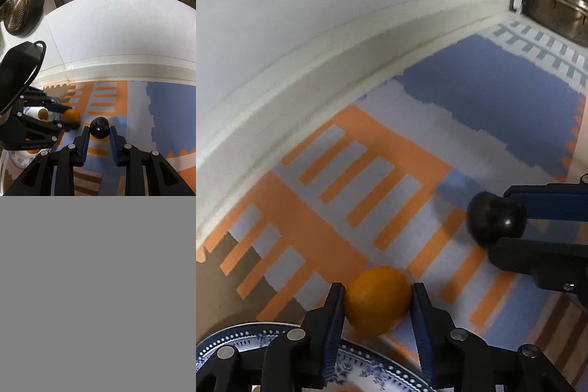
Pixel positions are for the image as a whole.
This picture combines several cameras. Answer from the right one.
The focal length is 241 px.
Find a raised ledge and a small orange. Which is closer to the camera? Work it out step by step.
Raised ledge: pixel (231, 128), depth ≈ 14.6 cm
Small orange: pixel (378, 300), depth ≈ 10.5 cm
Compare the depths: 10.5 < 14.6
Answer: small orange
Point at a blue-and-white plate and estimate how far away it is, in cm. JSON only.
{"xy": [380, 362], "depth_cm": 10.7}
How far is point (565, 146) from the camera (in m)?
0.157
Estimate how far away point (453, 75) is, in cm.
19.9
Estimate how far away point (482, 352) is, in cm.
6.4
